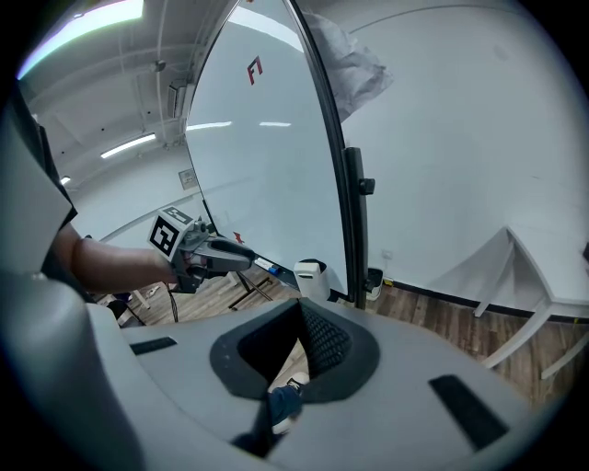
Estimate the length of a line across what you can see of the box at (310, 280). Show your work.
True span ≈ 6.9 cm
Edge pixels: (297, 283), (327, 278)
Apparent span = √((327 - 297)² + (283 - 278)²) = 30 px
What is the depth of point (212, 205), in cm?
88.9
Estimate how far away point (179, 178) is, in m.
3.24
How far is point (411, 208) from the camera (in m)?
0.79
